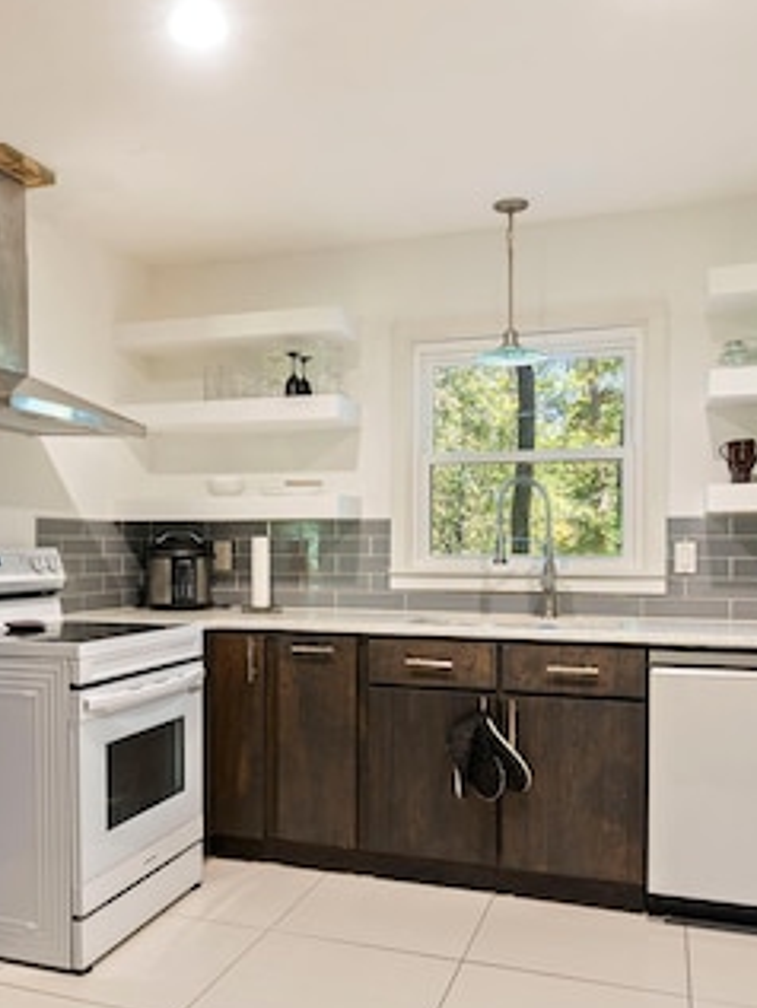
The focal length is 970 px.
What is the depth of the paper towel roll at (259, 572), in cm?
398.2
